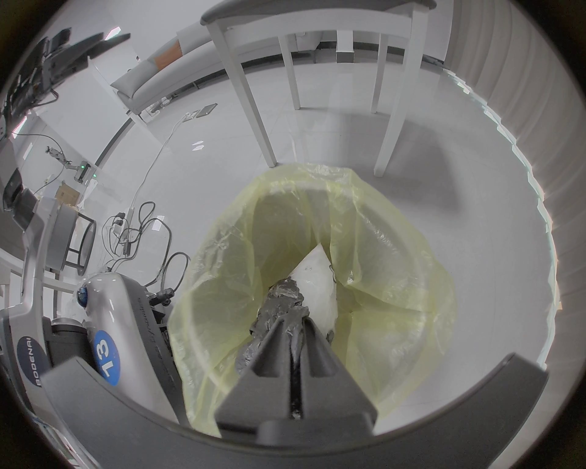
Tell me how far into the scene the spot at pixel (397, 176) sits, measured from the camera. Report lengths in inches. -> 15.8 in.
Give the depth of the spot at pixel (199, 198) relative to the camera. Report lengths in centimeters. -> 51.2 cm.
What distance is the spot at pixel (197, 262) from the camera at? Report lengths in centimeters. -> 13.9 cm.
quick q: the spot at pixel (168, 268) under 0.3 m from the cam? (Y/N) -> N.
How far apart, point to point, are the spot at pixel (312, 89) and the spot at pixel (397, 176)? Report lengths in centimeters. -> 70.3 cm.
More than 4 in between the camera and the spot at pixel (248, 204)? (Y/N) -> Y.
